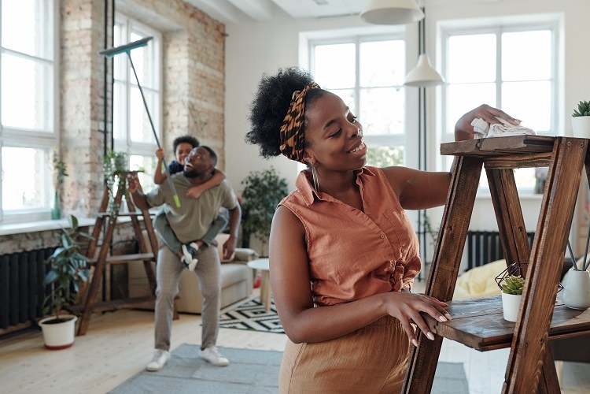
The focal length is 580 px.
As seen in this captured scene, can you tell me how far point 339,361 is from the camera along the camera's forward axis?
1.30 metres

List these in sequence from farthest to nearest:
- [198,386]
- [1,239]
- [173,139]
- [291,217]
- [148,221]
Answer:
[173,139] > [148,221] > [1,239] > [198,386] > [291,217]

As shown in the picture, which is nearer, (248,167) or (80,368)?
(80,368)

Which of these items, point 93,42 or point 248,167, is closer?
point 93,42

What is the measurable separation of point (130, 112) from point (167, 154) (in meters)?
0.83

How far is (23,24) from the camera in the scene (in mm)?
4945

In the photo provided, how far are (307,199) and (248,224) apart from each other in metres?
5.92

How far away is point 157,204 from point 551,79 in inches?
209

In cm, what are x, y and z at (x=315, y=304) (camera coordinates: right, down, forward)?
(5, 25, 136)

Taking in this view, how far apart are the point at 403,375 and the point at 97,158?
455 centimetres

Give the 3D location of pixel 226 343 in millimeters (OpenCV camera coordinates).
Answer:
(-515, 1110, 4375)

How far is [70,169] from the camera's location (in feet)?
17.5

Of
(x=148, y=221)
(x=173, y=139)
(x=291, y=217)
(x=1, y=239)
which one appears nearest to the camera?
(x=291, y=217)

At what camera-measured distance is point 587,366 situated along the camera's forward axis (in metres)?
3.72

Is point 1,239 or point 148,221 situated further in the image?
point 148,221

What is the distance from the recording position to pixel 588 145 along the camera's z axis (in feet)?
3.42

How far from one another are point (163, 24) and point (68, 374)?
4342 mm

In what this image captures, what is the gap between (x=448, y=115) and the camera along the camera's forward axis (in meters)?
7.38

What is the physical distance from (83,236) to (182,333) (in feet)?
3.89

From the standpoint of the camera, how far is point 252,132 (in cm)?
160

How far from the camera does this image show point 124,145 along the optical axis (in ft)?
20.0

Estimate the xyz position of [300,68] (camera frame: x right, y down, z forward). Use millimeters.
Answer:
(15, -364, 1646)

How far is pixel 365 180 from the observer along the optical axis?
57.2 inches
